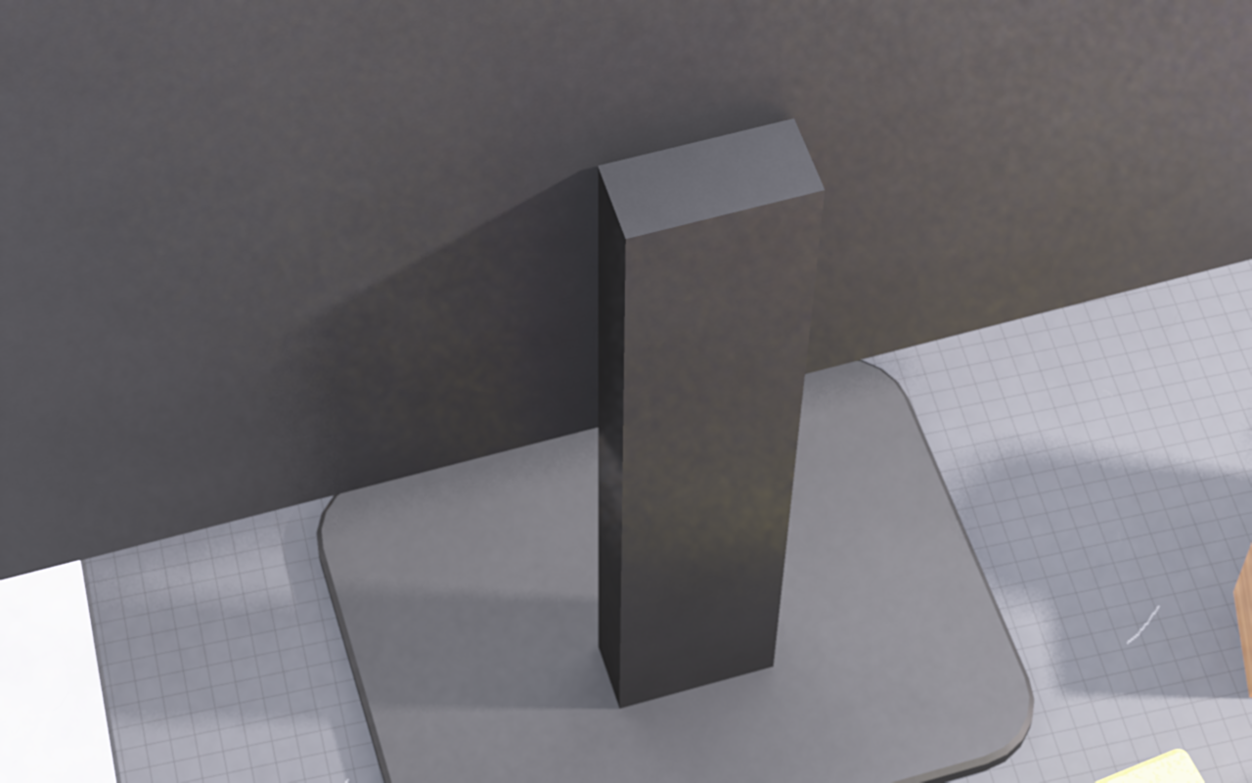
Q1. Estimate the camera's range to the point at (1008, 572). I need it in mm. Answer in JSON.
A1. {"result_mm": 1033}

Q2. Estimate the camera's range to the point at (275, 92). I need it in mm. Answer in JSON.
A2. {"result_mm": 716}

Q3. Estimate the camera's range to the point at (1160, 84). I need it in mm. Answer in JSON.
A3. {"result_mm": 830}

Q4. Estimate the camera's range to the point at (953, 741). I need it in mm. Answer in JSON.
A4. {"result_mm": 986}

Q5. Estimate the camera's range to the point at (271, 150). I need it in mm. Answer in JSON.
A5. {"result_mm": 734}

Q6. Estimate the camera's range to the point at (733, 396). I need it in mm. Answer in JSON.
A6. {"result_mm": 847}

